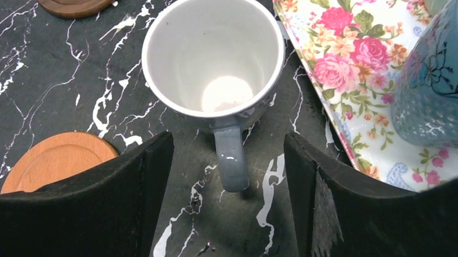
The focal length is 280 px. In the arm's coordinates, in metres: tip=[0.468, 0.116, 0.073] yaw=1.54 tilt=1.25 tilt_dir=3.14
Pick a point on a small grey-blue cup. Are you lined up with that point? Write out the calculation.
Small grey-blue cup: at (453, 108)
Spot straight below the gripper: (226, 138)
Error right in the image ≈ 0.105 m
Error up in the image ≈ 0.005 m
Image right, in the arm's axes = (cos(yaw), sin(yaw)) = (cos(1.54), sin(1.54)) = (0.031, 1.000)
Image up, in the arm's axes = (-sin(yaw), cos(yaw)) = (-1.000, 0.031)
Move = error right · image right + error up · image up = 0.105 · (0.031, 1.000) + 0.005 · (-1.000, 0.031) = (-0.002, 0.105) m
Target = tip + move = (0.468, 0.116) + (-0.002, 0.105) = (0.466, 0.221) m
Length of the move = √((-0.002)² + 0.105²) = 0.105 m
Lined up (within 0.02 m)? 0.105 ≥ 0.02, so no
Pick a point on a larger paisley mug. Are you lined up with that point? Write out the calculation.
Larger paisley mug: at (213, 50)
Spot straight below the gripper: (226, 138)
Error right in the image ≈ -0.010 m
Error up in the image ≈ 0.061 m
Image right, in the arm's axes = (cos(yaw), sin(yaw)) = (cos(1.54), sin(1.54)) = (0.031, 1.000)
Image up, in the arm's axes = (-sin(yaw), cos(yaw)) = (-1.000, 0.031)
Move = error right · image right + error up · image up = -0.010 · (0.031, 1.000) + 0.061 · (-1.000, 0.031) = (-0.061, -0.008) m
Target = tip + move = (0.468, 0.116) + (-0.061, -0.008) = (0.407, 0.108) m
Length of the move = √((-0.061)² + (-0.008)²) = 0.062 m
Lined up (within 0.02 m)? 0.062 ≥ 0.02, so no
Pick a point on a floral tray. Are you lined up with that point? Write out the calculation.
Floral tray: at (348, 3)
Spot straight below the gripper: (226, 138)
Error right in the image ≈ 0.097 m
Error up in the image ≈ 0.128 m
Image right, in the arm's axes = (cos(yaw), sin(yaw)) = (cos(1.54), sin(1.54)) = (0.031, 1.000)
Image up, in the arm's axes = (-sin(yaw), cos(yaw)) = (-1.000, 0.031)
Move = error right · image right + error up · image up = 0.097 · (0.031, 1.000) + 0.128 · (-1.000, 0.031) = (-0.125, 0.101) m
Target = tip + move = (0.468, 0.116) + (-0.125, 0.101) = (0.343, 0.217) m
Length of the move = √((-0.125)² + 0.101²) = 0.161 m
Lined up (within 0.02 m)? 0.161 ≥ 0.02, so no
